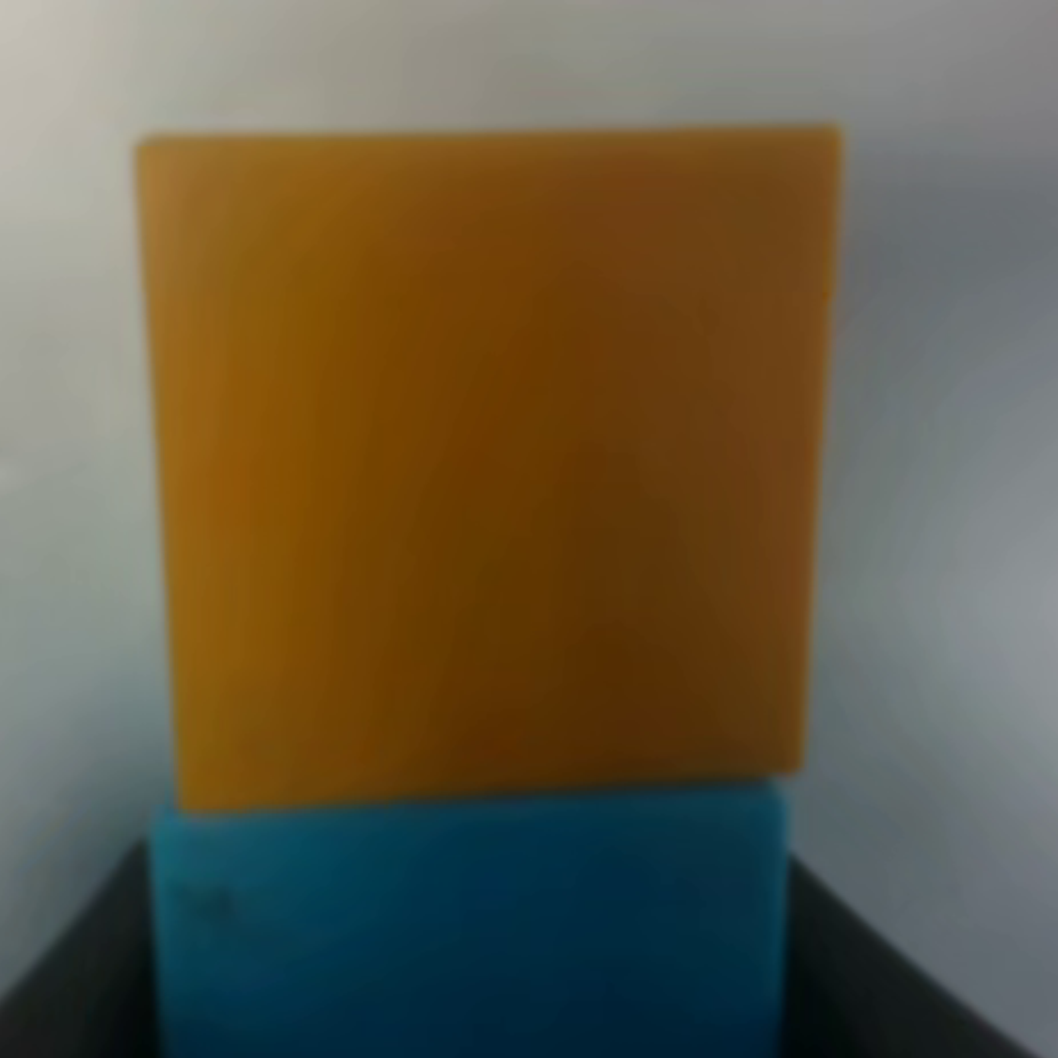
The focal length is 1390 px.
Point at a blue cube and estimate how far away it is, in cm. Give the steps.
Pixel: (471, 938)
Edge pixels: (154, 939), (784, 939)
Apparent size = 784 - 154 = 630 px
Actual size ≈ 4.2 cm
Depth = focal length * actual size / apparent size = 1390 * 4.2 / 630 = 9.3 cm
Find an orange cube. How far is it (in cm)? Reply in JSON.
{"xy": [485, 458], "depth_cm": 8.4}
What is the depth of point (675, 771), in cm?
9.0
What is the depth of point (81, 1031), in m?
0.095
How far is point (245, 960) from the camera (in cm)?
9.2
